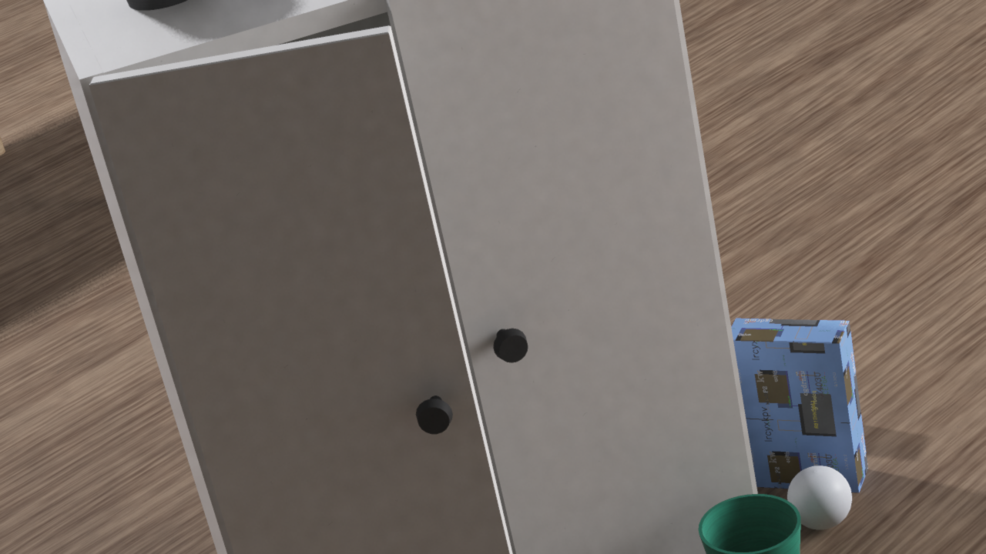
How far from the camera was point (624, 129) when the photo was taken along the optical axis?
5.093 ft

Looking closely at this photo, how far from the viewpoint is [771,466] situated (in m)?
1.839

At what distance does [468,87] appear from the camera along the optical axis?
1.496 m

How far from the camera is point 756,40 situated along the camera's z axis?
2.818m

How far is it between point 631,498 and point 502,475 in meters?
0.123

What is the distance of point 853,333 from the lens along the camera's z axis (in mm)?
2066

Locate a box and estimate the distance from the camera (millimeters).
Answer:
(799, 398), 1789 millimeters

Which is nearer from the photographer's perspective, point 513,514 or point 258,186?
point 258,186

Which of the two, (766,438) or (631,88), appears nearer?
(631,88)

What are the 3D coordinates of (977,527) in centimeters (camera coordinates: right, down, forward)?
(42.2, 21.8, 174.0)

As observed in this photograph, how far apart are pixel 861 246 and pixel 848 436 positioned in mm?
480

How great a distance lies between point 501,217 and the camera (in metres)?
1.548

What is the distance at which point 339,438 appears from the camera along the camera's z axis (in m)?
1.536

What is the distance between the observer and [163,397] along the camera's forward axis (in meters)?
2.231

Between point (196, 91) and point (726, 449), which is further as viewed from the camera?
point (726, 449)

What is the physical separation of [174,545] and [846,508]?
0.658m

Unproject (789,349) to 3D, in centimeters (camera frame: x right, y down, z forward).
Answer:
(26.3, 6.4, 176.7)

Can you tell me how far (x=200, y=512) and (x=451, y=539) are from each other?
50.3 centimetres
